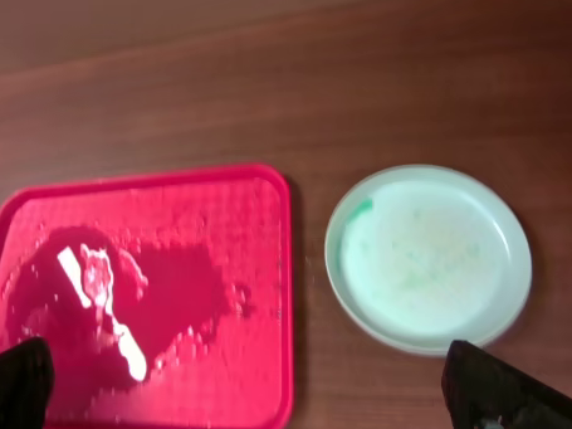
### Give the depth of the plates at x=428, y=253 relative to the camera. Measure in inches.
16.8in

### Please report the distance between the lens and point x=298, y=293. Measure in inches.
17.2in

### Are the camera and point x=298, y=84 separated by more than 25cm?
yes

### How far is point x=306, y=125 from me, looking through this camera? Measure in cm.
52.1cm

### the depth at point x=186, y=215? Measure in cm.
49.0cm

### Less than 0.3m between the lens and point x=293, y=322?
no

